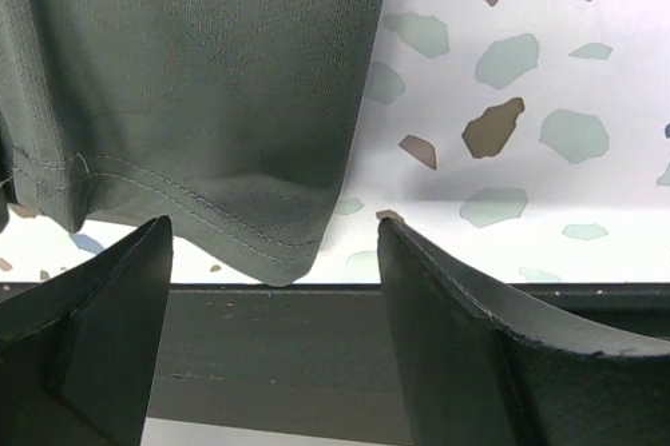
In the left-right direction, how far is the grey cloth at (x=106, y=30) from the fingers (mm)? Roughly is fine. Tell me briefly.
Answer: 46 mm left or so.
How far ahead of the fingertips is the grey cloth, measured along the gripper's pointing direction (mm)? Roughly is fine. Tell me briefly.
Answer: About 38 mm.
